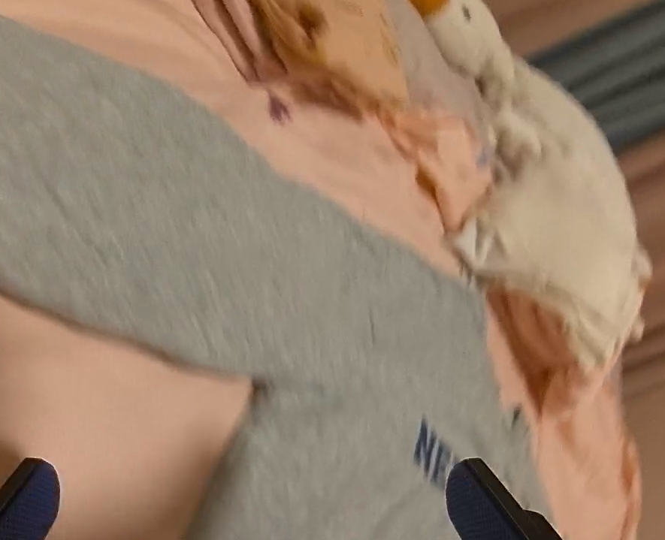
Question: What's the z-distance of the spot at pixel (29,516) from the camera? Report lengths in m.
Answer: 0.075

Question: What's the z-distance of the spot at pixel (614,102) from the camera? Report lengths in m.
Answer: 1.042

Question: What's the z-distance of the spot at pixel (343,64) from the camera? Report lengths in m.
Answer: 0.301

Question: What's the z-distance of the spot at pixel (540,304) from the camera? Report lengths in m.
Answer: 0.482

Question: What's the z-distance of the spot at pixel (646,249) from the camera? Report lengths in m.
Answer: 1.237

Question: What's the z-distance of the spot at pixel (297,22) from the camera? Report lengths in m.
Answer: 0.279

